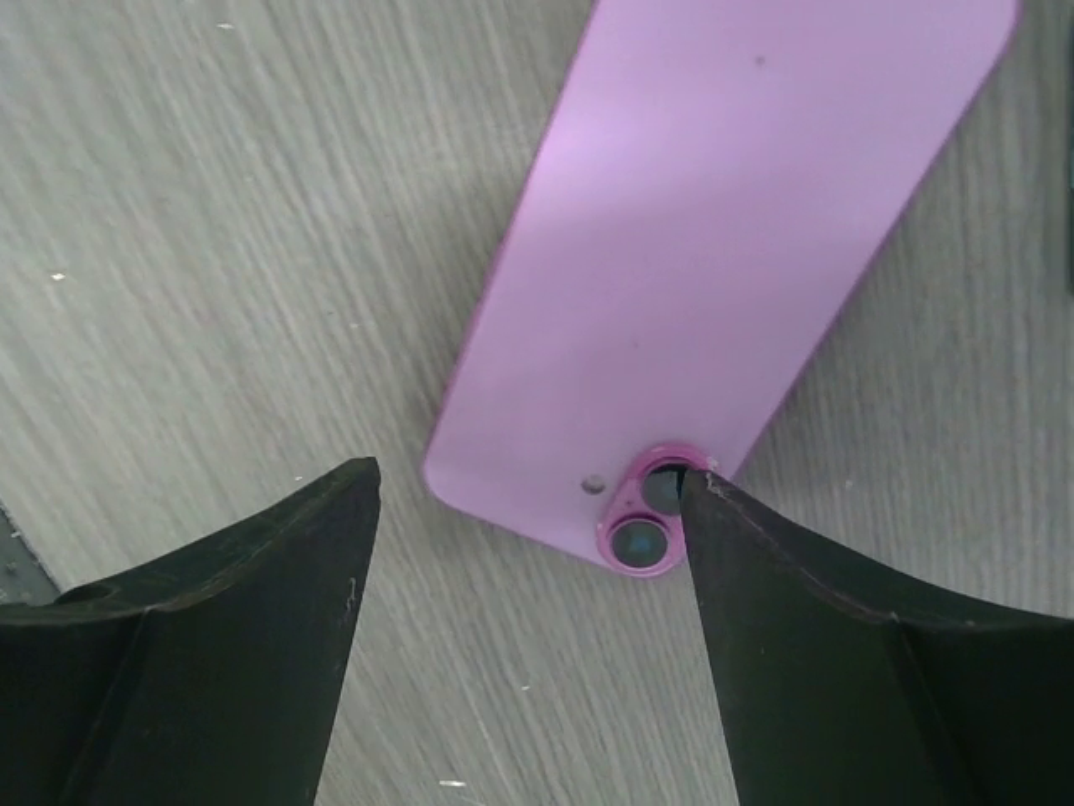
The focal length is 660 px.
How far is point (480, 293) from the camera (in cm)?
14.9
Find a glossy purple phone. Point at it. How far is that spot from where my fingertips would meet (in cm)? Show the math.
Where the fingertips would meet: at (527, 481), depth ≈ 14.9 cm
Glossy purple phone: at (735, 150), depth ≈ 12.6 cm
Forward = object depth - fingertip depth = 12.6 - 14.9 = -2.3 cm
Right of the fingertips ≈ 4.1 cm
Down from the fingertips ≈ -6.7 cm
Total distance = √(forward² + right² + down²) = √((-2.3)² + 4.1² + (-6.7)²) = 8.2 cm
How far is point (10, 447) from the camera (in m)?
0.18
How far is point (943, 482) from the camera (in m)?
0.16
